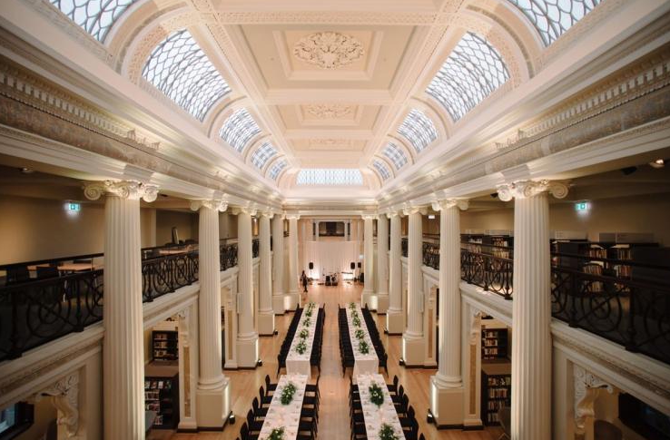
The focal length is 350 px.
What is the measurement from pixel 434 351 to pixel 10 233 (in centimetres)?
1247

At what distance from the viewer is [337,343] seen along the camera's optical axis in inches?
600

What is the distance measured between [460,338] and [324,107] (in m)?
7.18

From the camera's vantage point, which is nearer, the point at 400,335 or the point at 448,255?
the point at 448,255

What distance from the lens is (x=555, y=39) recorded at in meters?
4.07

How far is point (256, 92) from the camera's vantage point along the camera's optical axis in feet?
23.8

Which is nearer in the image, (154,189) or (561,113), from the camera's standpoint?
(561,113)

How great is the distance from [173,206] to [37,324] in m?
6.80

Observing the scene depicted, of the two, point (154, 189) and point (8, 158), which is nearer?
point (8, 158)

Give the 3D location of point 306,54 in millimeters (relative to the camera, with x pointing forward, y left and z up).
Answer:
(6272, 519, 2996)

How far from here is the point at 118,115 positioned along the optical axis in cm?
423

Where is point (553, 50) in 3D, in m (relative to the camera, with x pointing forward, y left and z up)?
(4.13, -2.62, 2.03)

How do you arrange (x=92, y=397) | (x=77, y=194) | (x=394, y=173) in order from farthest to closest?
(x=394, y=173), (x=77, y=194), (x=92, y=397)

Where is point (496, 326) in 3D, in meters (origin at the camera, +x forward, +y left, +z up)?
(10.61, -4.96, -3.27)

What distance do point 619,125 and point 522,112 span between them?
1309mm

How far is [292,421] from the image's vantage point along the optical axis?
24.7 feet

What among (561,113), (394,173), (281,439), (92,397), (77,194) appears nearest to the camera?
(561,113)

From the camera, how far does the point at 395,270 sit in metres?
15.5

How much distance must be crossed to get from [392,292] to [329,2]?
13363 mm

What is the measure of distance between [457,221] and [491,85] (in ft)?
11.4

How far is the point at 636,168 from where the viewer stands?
18.3 ft

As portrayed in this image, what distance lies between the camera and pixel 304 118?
10.7 meters

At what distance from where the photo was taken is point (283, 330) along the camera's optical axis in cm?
1703
